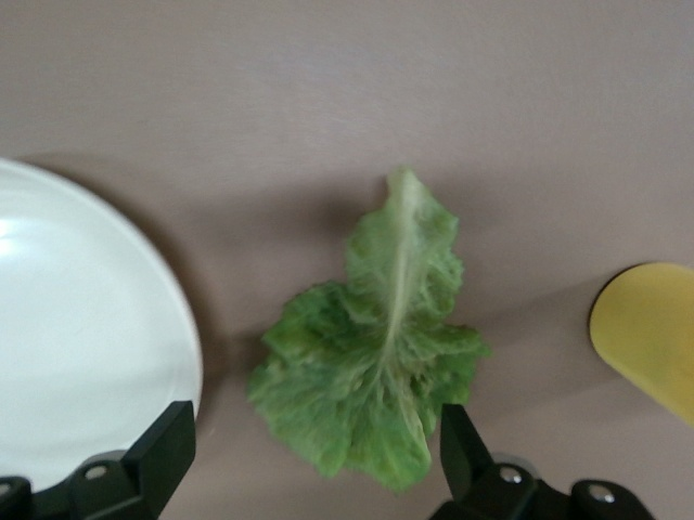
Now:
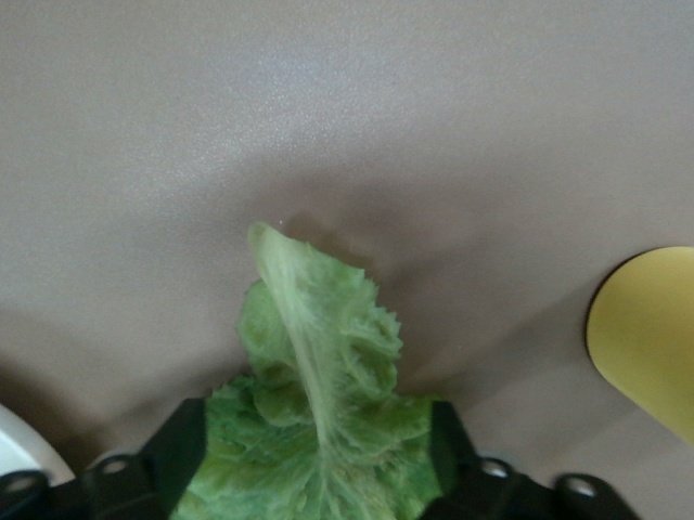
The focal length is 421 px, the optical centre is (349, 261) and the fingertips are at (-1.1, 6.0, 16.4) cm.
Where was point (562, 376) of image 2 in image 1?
[564, 342]
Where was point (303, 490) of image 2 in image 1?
[362, 374]
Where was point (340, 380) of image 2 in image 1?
[415, 297]
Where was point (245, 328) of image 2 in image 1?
[351, 244]
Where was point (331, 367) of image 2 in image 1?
[412, 285]
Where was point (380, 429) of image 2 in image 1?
[432, 340]
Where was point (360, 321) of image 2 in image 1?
[439, 257]
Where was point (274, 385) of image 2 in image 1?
[359, 292]
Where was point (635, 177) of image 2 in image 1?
[657, 205]
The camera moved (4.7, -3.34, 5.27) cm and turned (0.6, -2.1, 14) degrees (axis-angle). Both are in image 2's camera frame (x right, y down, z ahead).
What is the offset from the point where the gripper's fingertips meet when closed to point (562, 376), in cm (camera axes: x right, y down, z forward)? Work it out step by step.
Match in image 1: (564, 342)
Lens distortion: small
With the camera's turn undone = (564, 342) rotated by (-0.6, 2.1, -14) degrees = (598, 291)
Disparity in y = 291 - 376 = -85 px
Pixels from centre = 291 - 261 = 30 px
Depth = (focal length * move down - pixels from centre * move ahead) / disparity = (421 * (-3.34) - 30 * 5.27) / (-85) = (-1406.14 - 158.1) / (-85) = -1564.24 / (-85) = 18.4 cm
Right of the camera = (x - centre x) * depth / focal length = (562 - 349) * 18.4 / 421 = 9.3 cm
Down from the camera = (y - centre y) * depth / focal length = (376 - 261) * 18.4 / 421 = 5.0 cm
From the fingertips = (right, down, depth) - fingertips = (9.3, 5.0, 18.4) - (-1.1, 6.0, 16.4) = (10.4, -1.0, 2.0) cm
Between the fingers? no
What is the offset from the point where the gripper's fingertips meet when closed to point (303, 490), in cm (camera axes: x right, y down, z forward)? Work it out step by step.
Match in image 1: (362, 374)
Lens distortion: small
With the camera's turn undone = (362, 374) rotated by (-0.6, 2.1, -14) degrees = (405, 371)
Disparity in y = 371 - 490 = -119 px
Pixels from centre = 371 - 261 = 110 px
Depth = (focal length * move down - pixels from centre * move ahead) / disparity = (421 * (-3.34) - 110 * 5.27) / (-119) = (-1406.14 - 579.7) / (-119) = -1985.84 / (-119) = 16.7 cm
Right of the camera = (x - centre x) * depth / focal length = (303 - 349) * 16.7 / 421 = -1.8 cm
Down from the camera = (y - centre y) * depth / focal length = (490 - 261) * 16.7 / 421 = 9.1 cm
From the fingertips = (right, down, depth) - fingertips = (-1.8, 9.1, 16.7) - (-1.1, 6.0, 16.4) = (-0.7, 3.1, 0.3) cm
Between the fingers? no
